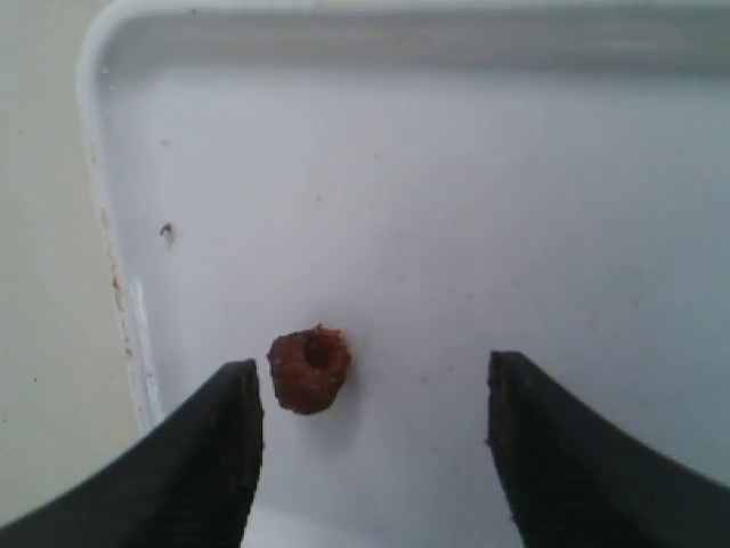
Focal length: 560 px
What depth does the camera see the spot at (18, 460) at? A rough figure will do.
Roughly 10 inches from the viewpoint.
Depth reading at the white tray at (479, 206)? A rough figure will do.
I'd say 6 inches.
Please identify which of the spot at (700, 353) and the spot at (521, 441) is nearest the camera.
The spot at (521, 441), I think.
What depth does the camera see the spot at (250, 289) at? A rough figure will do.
Roughly 7 inches from the viewpoint.
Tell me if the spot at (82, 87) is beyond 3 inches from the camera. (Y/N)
Y.
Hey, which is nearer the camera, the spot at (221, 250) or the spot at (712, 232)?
the spot at (712, 232)
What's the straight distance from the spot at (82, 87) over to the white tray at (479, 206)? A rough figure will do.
roughly 5 inches
